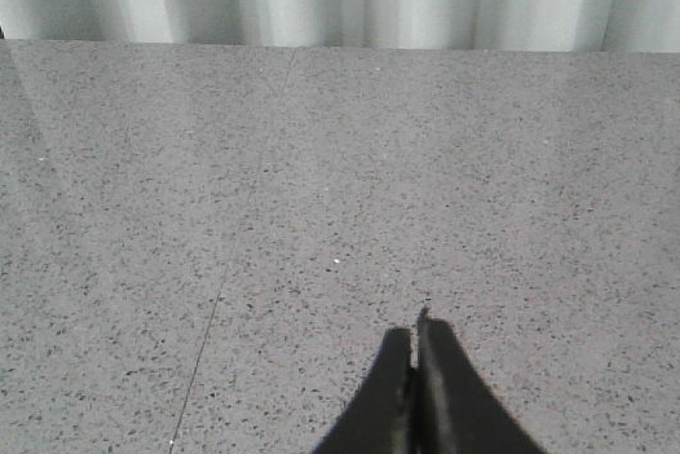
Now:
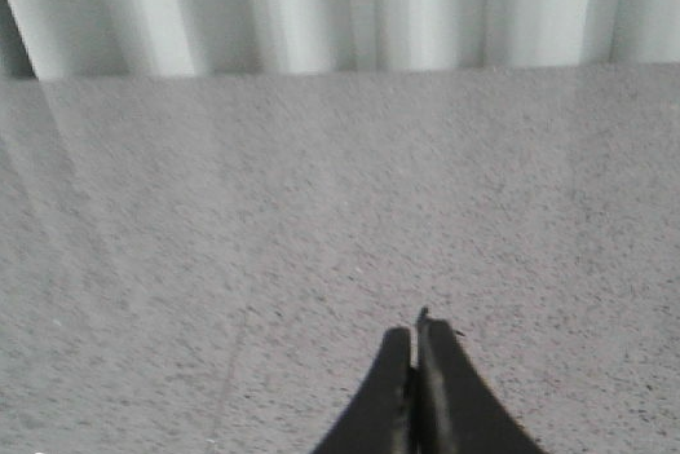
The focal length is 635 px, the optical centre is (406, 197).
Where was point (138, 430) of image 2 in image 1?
[96, 427]
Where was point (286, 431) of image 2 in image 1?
[252, 434]
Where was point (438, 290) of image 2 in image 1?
[419, 286]
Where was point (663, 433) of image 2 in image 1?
[643, 449]
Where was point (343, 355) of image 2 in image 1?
[316, 353]
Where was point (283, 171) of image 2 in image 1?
[261, 151]
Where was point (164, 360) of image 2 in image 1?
[127, 352]
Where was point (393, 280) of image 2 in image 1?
[372, 273]
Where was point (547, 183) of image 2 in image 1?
[535, 176]
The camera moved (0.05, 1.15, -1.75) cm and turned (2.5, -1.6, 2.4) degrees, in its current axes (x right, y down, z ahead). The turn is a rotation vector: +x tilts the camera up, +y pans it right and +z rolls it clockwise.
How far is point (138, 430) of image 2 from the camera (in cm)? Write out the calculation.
Same point in image 1: (96, 427)
Lens distortion: small
Corrected for the turn = (96, 427) rotated by (-2.5, 1.6, -2.4) degrees = (123, 468)
Shift in y = 468 - 430 = 38 px
Pixels from centre = 468 - 197 = 271 px
Depth = (focal length * move down - pixels from centre * move ahead) / shift = (635 * 1.15 - 271 * (-1.75)) / 38 = (730.25 - (-474.25)) / 38 = 1204.5 / 38 = 31.7 cm
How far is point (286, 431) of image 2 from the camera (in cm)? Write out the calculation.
Same point in image 1: (252, 434)
Lens distortion: small
Corrected for the turn = (252, 434) rotated by (-2.5, 1.6, -2.4) degrees = (279, 471)
Shift in y = 471 - 431 = 40 px
Pixels from centre = 471 - 197 = 274 px
Depth = (focal length * move down - pixels from centre * move ahead) / shift = (635 * 1.15 - 274 * (-1.75)) / 40 = (730.25 - (-479.5)) / 40 = 1209.75 / 40 = 30.2 cm
